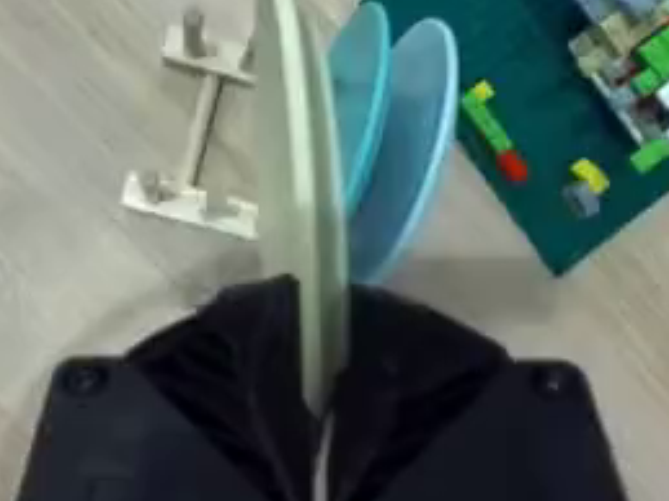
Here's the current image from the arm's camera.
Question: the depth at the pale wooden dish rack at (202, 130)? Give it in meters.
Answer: 0.422

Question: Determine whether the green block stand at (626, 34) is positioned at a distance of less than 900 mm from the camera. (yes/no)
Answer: Yes

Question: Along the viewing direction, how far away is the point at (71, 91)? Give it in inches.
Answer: 16.6

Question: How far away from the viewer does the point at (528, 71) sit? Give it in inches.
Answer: 17.7

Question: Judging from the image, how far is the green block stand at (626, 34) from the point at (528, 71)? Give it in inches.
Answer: 2.6

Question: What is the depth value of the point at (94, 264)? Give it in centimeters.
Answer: 42.1

